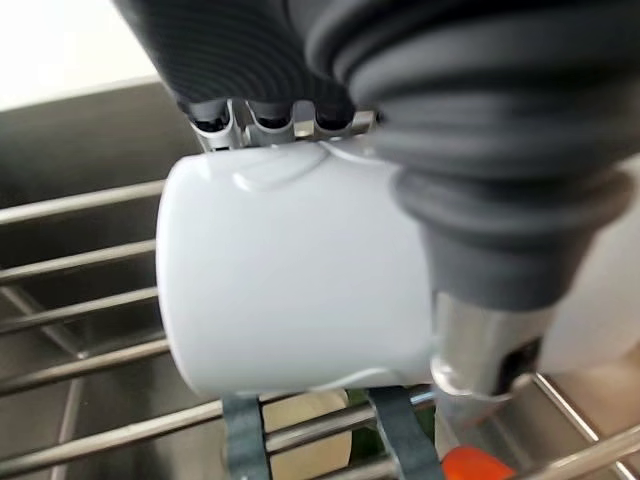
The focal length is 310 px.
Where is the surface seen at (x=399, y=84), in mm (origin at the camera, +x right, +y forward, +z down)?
(10, 44, -24)

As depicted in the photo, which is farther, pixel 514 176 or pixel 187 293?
pixel 187 293

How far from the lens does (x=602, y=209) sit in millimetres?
47

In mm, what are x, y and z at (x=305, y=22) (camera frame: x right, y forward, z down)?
(-3, 49, -37)

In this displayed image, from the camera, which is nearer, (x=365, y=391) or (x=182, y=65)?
(x=182, y=65)

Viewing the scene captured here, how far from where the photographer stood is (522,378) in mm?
69

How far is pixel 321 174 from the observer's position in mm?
79

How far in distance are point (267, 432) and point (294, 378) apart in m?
0.034

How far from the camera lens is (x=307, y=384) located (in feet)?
0.283

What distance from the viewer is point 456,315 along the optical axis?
6.5cm

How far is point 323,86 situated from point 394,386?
0.088m

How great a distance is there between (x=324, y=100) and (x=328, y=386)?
7.5 centimetres

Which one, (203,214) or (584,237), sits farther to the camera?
(203,214)

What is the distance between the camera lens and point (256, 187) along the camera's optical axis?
7.7cm

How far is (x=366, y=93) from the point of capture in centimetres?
5.2

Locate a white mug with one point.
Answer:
(299, 280)

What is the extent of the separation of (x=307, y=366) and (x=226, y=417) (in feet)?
0.122

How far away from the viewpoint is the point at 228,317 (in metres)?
0.076
